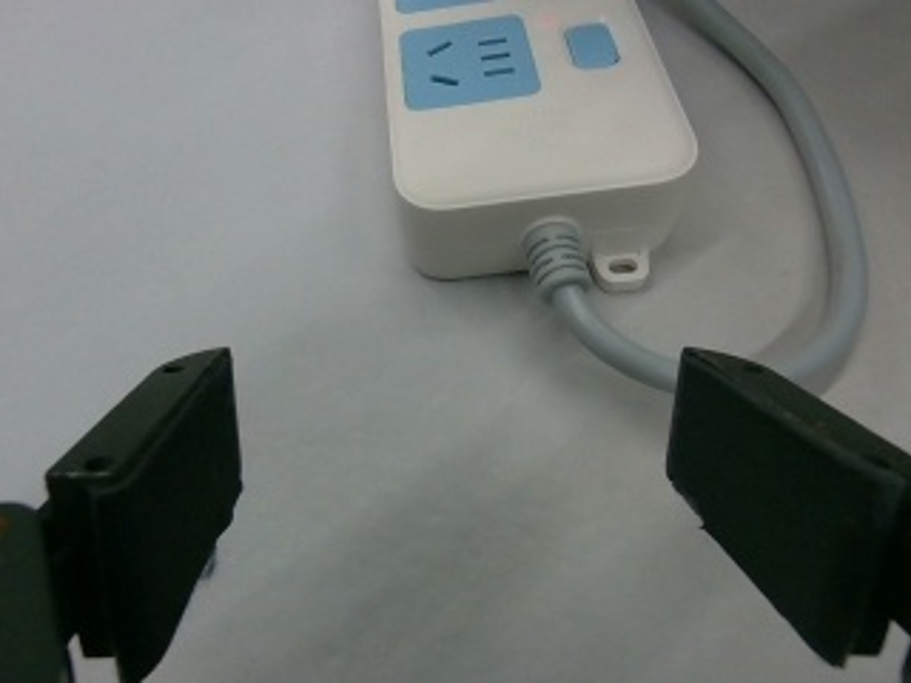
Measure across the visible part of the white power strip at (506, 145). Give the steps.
True size ≈ 7.1 cm
Endpoints: (391, 145), (696, 145)
Size in the image = 696 - 391 = 305 px
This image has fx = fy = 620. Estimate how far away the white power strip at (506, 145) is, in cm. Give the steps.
Distance from the camera = focal length × true size / size in the image = 620 × 7.1 / 305 = 14.4 cm
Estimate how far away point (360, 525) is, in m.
0.135
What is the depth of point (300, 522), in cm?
13.7
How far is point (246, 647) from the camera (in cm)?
12.6
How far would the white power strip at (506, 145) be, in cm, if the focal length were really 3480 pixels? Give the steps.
Distance from the camera = focal length × true size / size in the image = 3480 × 7.1 / 305 = 81.0 cm
